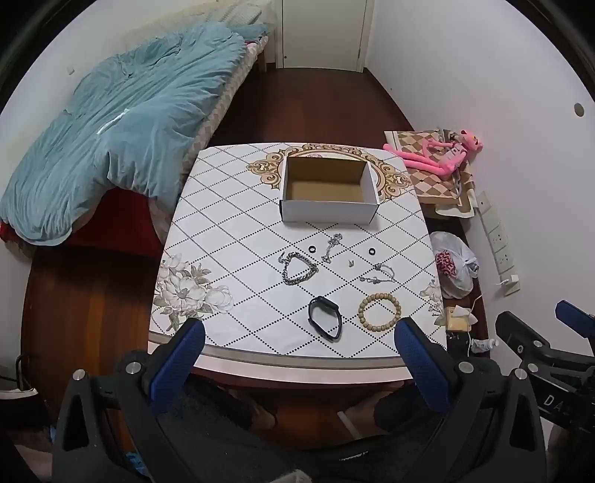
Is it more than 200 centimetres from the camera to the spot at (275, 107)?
no
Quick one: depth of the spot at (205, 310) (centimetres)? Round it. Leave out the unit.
37
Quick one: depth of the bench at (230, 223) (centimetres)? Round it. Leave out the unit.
45
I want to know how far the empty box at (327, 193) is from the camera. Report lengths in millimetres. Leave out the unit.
483
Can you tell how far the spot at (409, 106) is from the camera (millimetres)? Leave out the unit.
1212
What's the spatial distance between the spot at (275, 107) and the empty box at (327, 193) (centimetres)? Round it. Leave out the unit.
132
